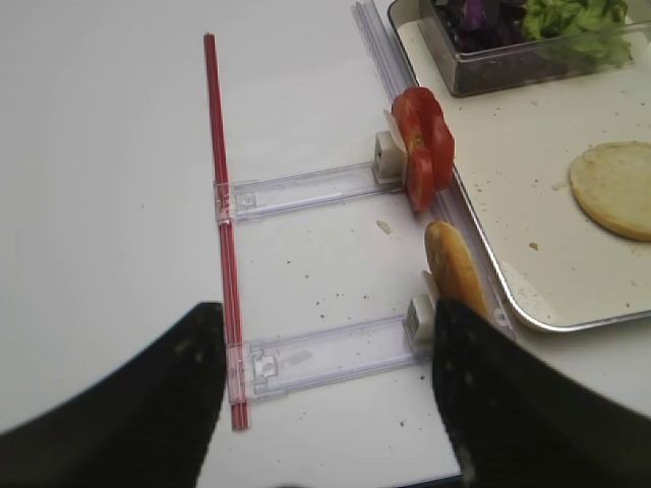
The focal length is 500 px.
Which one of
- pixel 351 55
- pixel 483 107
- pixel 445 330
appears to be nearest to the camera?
pixel 445 330

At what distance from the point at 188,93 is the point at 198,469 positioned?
433 millimetres

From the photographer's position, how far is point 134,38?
53.6cm

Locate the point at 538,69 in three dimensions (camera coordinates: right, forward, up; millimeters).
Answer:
(189, 449, 135)

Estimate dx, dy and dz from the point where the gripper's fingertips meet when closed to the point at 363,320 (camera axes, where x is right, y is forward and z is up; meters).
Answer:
(0.025, 0.225, -0.042)

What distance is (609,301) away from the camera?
341 millimetres

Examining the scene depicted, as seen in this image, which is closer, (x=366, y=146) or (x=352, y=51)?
(x=366, y=146)

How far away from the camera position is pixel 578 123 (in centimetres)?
43.0

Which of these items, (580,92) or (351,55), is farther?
(351,55)

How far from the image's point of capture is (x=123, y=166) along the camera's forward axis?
0.437 meters

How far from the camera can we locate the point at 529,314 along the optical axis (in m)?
0.340

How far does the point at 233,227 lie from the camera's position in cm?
39.5

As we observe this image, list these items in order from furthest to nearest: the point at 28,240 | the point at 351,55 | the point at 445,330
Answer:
the point at 351,55 → the point at 28,240 → the point at 445,330

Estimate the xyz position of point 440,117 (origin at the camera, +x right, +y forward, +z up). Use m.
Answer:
(0.081, 0.352, 0.073)

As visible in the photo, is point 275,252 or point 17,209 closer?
point 275,252

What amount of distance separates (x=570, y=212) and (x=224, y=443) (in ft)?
0.969

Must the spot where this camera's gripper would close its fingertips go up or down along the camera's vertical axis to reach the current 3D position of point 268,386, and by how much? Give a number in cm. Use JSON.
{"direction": "down", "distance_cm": 8.0}

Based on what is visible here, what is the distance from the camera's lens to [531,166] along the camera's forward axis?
0.408m

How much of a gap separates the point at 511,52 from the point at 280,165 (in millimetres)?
219

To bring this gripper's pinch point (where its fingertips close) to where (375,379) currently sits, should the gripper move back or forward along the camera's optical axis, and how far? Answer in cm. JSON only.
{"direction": "forward", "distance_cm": 20.3}

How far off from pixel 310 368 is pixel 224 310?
0.248 ft

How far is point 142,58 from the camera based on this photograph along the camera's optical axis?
0.517m

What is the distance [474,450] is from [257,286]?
0.282 m

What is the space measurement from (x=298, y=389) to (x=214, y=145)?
0.229m

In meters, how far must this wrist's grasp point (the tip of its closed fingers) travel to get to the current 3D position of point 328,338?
0.226

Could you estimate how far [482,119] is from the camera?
1.443 ft

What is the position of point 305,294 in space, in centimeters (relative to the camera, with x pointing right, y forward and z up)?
(-1.5, 36.0, -5.3)
